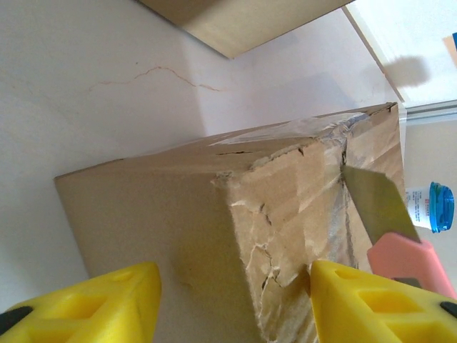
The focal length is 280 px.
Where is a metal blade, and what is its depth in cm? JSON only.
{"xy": [376, 198], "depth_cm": 10.8}
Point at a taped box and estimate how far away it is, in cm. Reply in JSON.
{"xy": [235, 211], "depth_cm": 6.8}
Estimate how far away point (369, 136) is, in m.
0.123
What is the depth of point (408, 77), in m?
0.674
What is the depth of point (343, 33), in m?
0.492
